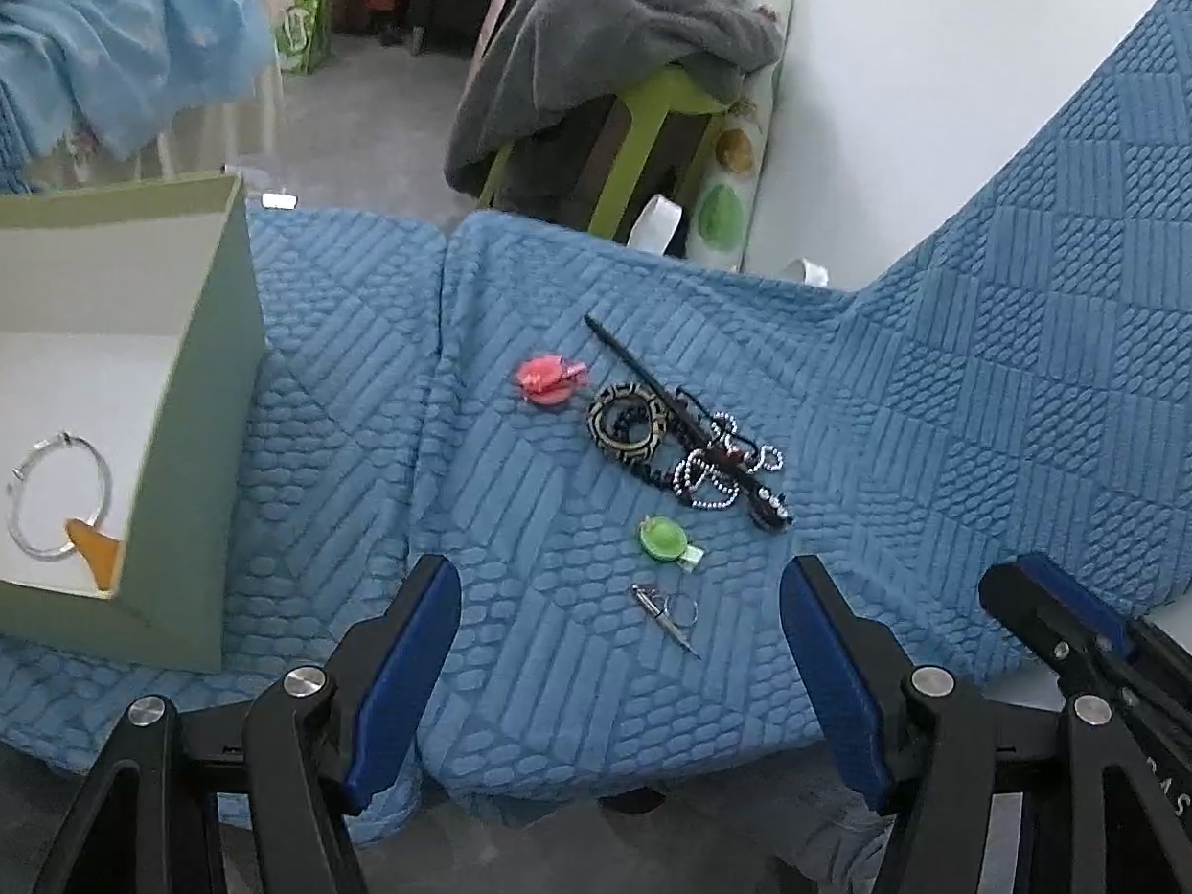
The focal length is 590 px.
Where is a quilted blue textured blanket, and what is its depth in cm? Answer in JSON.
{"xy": [1065, 302], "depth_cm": 32.7}
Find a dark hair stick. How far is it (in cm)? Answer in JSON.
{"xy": [634, 369], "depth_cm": 36.5}
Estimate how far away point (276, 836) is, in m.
0.04
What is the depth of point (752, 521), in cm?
34.1
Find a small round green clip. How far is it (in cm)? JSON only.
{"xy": [663, 537], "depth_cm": 30.1}
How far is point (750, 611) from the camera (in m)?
0.30
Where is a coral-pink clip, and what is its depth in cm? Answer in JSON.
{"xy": [548, 378], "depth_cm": 31.4}
